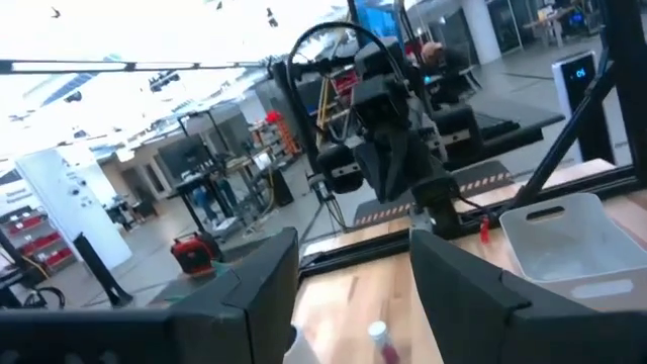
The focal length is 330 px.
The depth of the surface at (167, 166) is 4.3 m.
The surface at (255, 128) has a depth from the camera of 5.0 m.
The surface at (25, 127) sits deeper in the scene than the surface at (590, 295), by 3.8 m.
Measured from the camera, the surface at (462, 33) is 4.6 m away.
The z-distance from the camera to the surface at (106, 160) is 4.8 m.
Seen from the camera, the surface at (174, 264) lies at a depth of 4.2 m.
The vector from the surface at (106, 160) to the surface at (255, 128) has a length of 2.2 m.
